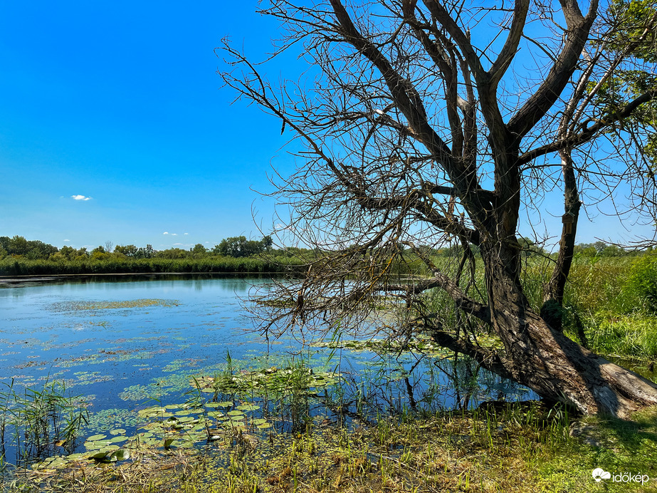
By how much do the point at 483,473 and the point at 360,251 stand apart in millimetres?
1956

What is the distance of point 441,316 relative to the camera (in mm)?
4594

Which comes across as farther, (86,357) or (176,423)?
(86,357)

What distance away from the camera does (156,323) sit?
10.7 meters

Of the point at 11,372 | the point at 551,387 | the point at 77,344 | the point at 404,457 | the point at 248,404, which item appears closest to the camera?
the point at 404,457

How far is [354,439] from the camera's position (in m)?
3.65

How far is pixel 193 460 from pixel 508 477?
2.48 metres

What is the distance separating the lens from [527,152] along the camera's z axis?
3.79 meters

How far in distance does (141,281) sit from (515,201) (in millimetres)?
29323

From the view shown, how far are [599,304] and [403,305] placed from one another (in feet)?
23.1

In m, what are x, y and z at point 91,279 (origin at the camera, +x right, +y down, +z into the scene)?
(-18.06, 2.52, 30.34)

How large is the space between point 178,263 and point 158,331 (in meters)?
30.4

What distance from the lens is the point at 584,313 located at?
843 cm

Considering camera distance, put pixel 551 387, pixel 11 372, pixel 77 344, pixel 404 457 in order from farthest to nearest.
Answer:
pixel 77 344 > pixel 11 372 > pixel 551 387 > pixel 404 457

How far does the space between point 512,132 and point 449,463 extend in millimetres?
2937

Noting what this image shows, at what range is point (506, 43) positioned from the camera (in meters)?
3.53

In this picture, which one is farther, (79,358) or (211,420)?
(79,358)

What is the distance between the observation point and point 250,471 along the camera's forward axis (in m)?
3.15

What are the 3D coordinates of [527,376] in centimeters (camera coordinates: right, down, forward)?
(201, 131, 402)

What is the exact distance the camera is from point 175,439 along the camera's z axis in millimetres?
3764

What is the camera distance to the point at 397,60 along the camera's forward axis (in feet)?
11.2

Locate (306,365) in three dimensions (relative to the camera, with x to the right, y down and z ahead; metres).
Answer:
(-0.33, 1.79, 5.99)

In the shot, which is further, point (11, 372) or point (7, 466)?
point (11, 372)
